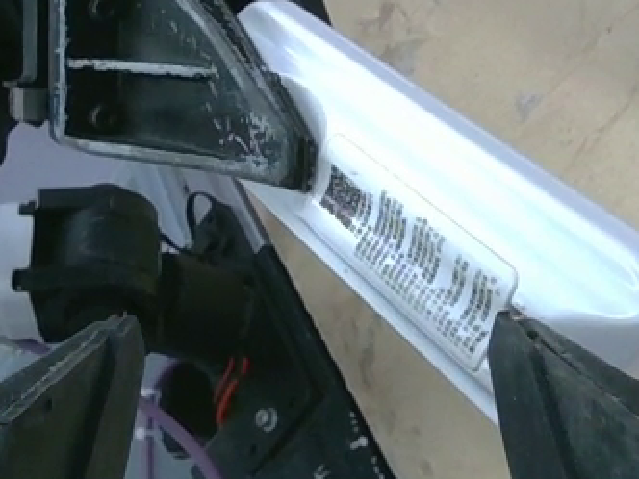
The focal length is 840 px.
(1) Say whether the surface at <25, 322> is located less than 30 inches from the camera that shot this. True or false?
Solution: True.
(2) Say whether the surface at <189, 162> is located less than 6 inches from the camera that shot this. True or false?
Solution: False.
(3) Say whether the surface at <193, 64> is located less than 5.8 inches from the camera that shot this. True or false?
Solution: False.
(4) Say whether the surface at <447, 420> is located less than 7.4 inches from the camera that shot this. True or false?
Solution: False.
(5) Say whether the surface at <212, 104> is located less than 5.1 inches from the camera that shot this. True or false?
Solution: False.
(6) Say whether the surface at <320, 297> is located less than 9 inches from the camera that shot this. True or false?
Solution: False.
